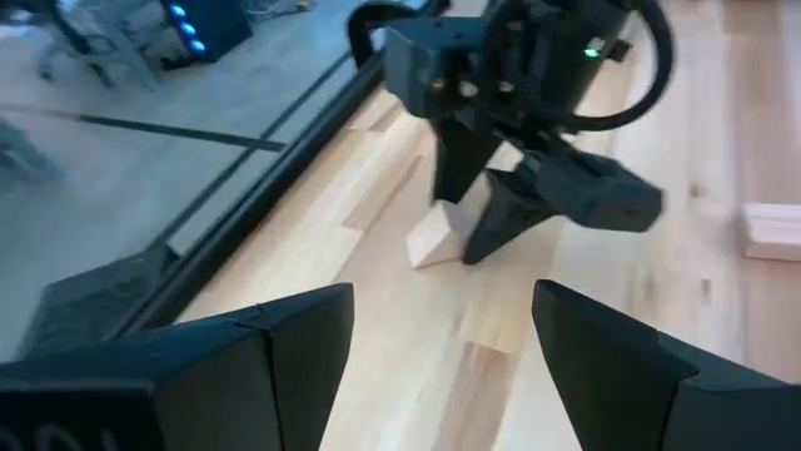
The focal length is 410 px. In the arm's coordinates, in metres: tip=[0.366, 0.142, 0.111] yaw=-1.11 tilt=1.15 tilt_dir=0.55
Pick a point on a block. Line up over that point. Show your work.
Block: at (771, 219)
Going straight down, the gripper lands at: (475, 446)
Offset right in the picture ≈ 0.176 m
Offset up in the picture ≈ 0.099 m
Picture right, in the arm's axes = (cos(yaw), sin(yaw)) = (cos(-1.11), sin(-1.11)) = (0.445, -0.896)
Picture up, in the arm's axes = (-sin(yaw), cos(yaw)) = (0.896, 0.445)
Move = offset right × picture right + offset up × picture up = 0.176 × (0.445, -0.896) + 0.099 × (0.896, 0.445) = (0.167, -0.114) m
Goal = tip + move = (0.366, 0.142) + (0.167, -0.114) = (0.533, 0.028) m
Distance to move = √(0.167² + (-0.114)²) = 0.202 m
Lined up before moving (within 0.02 m)? 0.202 ≥ 0.02, so no
